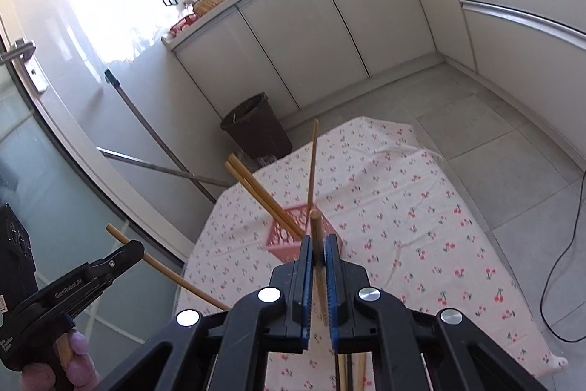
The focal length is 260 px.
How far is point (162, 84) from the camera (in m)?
0.934
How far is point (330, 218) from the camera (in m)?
0.473
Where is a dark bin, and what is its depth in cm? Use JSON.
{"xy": [254, 125], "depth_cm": 107.1}
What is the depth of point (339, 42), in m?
1.120
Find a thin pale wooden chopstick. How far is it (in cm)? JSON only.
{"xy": [287, 218], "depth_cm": 38.6}
